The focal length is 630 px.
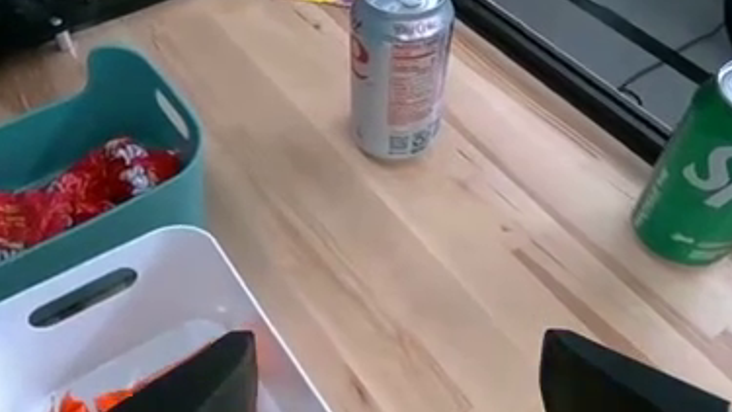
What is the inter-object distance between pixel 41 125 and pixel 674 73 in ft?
5.995

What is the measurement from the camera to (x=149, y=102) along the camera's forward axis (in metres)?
0.434

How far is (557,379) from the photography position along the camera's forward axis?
9.8cm

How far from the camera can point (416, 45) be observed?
394 millimetres

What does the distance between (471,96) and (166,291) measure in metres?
0.296

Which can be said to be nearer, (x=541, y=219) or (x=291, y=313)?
(x=291, y=313)

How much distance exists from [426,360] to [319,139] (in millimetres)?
198

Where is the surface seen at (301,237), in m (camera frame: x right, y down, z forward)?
(-0.044, 0.022, 0.427)

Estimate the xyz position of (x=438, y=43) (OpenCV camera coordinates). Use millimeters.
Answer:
(44, -100, 401)

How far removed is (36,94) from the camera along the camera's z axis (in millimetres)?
517

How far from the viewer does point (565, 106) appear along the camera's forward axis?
1.694 feet

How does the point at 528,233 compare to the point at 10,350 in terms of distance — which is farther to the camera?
the point at 528,233

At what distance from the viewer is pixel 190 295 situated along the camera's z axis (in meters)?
0.353

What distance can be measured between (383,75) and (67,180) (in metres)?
0.215

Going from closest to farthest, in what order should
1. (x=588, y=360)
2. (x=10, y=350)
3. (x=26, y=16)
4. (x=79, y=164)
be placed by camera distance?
(x=588, y=360) → (x=10, y=350) → (x=79, y=164) → (x=26, y=16)

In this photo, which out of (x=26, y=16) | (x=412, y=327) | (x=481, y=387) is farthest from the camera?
(x=26, y=16)

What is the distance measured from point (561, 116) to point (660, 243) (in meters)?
0.143

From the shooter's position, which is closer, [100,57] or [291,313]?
[291,313]

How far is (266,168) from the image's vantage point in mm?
468

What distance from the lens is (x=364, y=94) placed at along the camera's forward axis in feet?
1.420

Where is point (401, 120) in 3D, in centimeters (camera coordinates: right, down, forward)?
(2.4, -5.8, 43.7)

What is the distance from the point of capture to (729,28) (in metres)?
1.883

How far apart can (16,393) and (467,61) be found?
0.419 m
